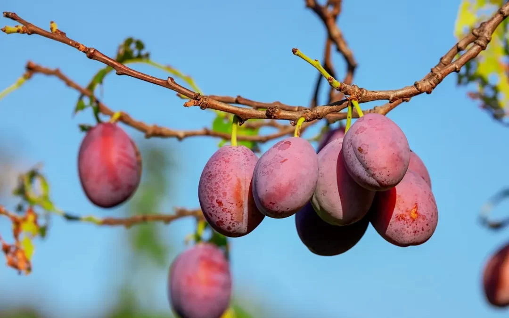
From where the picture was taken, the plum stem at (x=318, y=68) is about 19 in away.
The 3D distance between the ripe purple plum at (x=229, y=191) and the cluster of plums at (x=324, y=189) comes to 2 in.
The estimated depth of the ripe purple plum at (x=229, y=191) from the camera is 19 in.
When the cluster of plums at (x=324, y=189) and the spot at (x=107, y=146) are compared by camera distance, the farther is the spot at (x=107, y=146).
